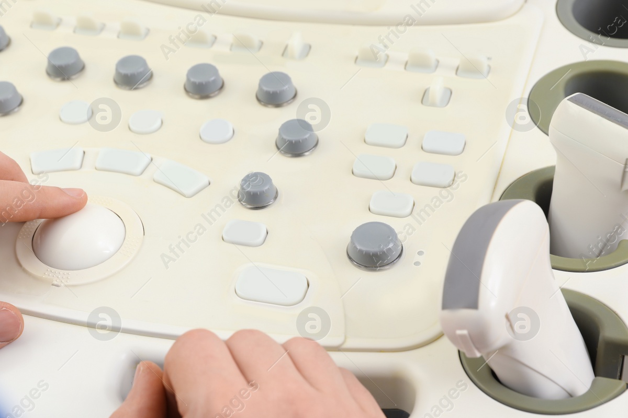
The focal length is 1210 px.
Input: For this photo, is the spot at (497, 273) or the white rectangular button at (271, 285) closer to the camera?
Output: The spot at (497, 273)
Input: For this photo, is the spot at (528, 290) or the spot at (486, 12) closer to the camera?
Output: The spot at (528, 290)
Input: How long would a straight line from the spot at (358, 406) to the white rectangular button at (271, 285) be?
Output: Roughly 91mm
